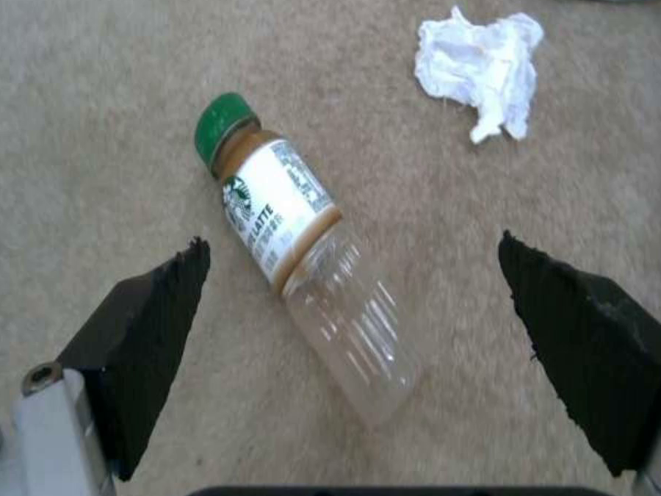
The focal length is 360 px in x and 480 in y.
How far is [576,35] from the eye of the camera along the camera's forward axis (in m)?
0.379

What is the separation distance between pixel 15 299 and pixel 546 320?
0.261 meters

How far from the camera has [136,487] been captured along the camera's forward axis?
0.621 ft

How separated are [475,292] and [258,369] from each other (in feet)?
0.532

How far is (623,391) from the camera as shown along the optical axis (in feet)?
0.258

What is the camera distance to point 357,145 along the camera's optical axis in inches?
11.07

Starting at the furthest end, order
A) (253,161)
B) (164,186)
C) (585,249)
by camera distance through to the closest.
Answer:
1. (585,249)
2. (164,186)
3. (253,161)

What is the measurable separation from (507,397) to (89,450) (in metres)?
0.252

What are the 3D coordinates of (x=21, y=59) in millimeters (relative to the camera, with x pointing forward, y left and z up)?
(244, 211, 97)

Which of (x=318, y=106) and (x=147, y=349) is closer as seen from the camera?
(x=147, y=349)

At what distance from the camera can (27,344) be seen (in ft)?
0.648

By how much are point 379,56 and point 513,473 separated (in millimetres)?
260

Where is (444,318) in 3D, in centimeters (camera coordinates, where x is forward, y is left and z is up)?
(25.5, -8.1, -3.8)

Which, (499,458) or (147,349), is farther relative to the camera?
(499,458)

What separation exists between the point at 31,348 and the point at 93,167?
0.090 metres

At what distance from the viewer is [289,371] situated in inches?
8.77

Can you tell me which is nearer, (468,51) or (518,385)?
(518,385)

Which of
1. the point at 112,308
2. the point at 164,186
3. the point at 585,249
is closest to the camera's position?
the point at 112,308

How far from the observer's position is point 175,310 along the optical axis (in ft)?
0.329

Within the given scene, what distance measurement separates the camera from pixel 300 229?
19.4 centimetres

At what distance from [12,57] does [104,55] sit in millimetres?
55

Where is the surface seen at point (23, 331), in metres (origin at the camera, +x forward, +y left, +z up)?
(0.199, 0.173, -0.035)

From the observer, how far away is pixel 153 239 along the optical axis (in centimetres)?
22.8
